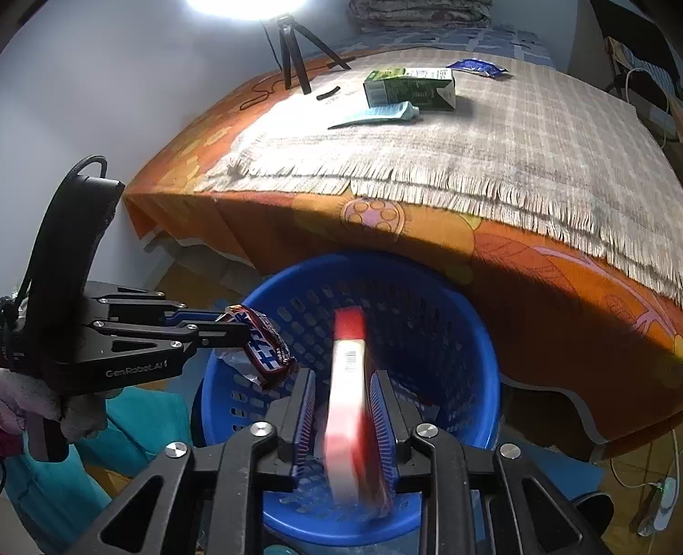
Q1. Find the depth of the point at x=546, y=434.
A1. About 298 mm

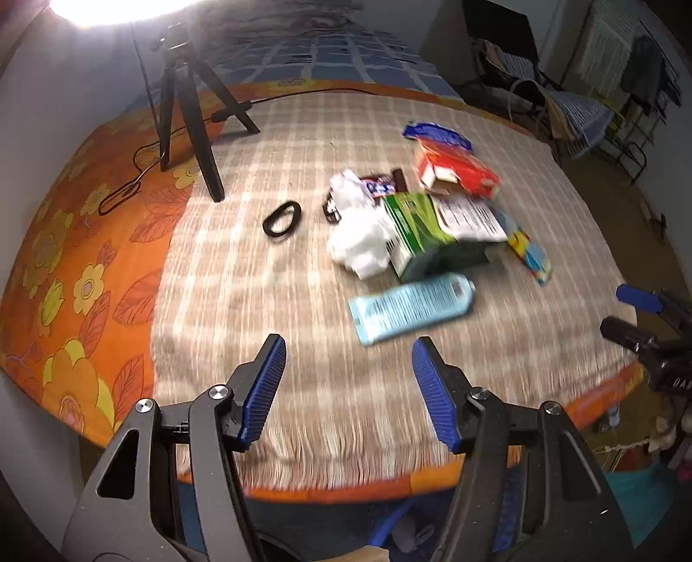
Q2. Find the depth of the point at x=478, y=381.
A2. About 191 mm

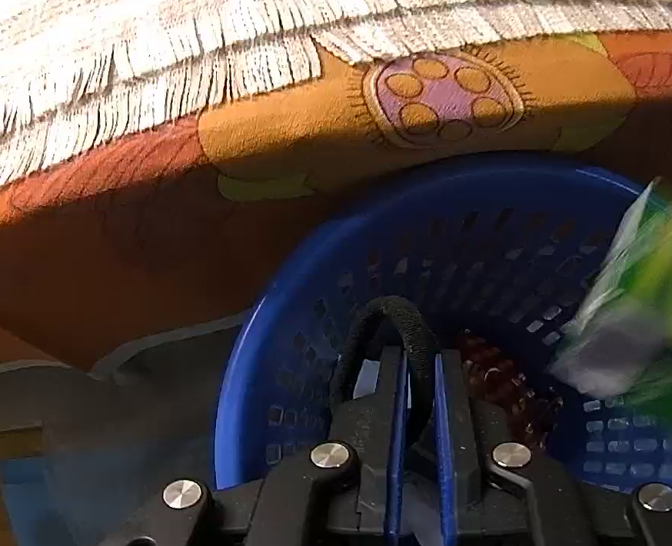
Q3. Find the depth of the point at x=377, y=536.
A3. About 68 mm

